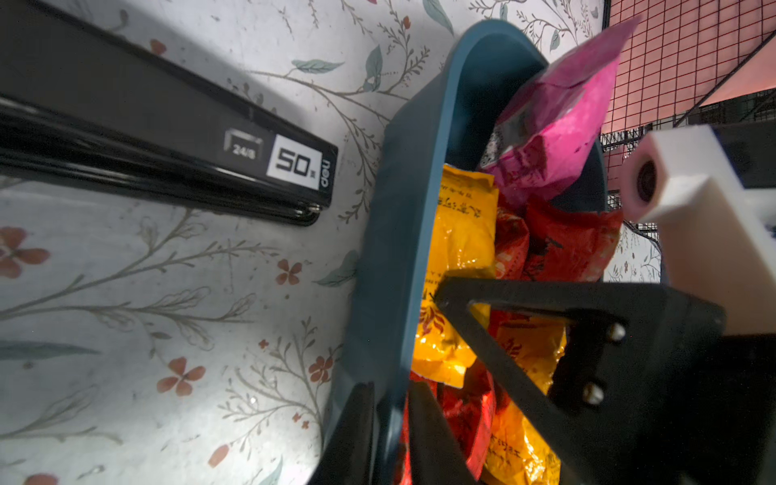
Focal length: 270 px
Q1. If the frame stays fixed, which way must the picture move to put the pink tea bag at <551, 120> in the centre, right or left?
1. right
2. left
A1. 2

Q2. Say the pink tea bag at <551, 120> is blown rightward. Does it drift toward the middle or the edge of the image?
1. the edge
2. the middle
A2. 1

